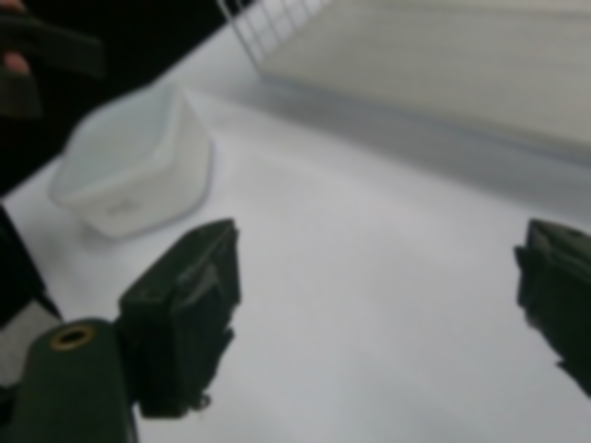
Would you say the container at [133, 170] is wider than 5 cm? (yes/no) yes
